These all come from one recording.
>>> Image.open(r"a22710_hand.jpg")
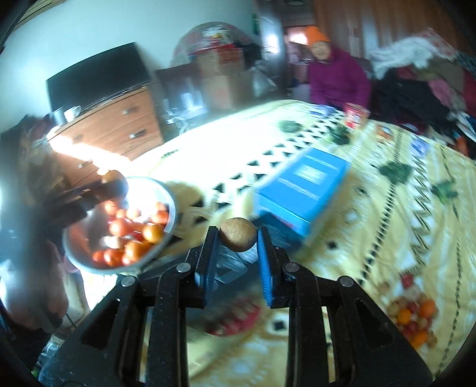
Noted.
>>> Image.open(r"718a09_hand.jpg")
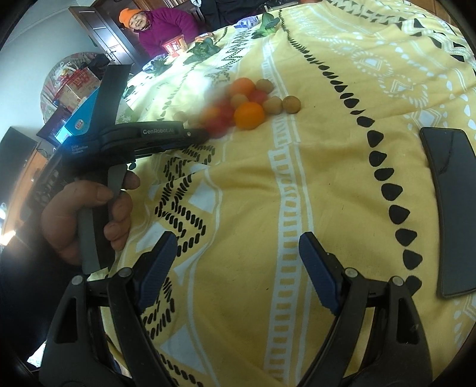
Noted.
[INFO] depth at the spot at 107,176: 5.5 in
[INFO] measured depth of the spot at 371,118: 5.0 in
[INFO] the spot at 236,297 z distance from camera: 4.2 in
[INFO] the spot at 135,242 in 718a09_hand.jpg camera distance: 6.3 in
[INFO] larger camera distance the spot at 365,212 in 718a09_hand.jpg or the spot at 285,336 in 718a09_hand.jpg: the spot at 365,212 in 718a09_hand.jpg
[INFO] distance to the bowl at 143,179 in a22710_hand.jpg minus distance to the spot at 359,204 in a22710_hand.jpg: 2.5 in
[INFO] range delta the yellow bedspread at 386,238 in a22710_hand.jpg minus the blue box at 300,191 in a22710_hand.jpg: 2.0 in
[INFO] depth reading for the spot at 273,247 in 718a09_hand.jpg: 4.8 in
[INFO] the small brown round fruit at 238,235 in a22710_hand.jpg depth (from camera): 4.4 in
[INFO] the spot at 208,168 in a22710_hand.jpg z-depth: 22.0 in
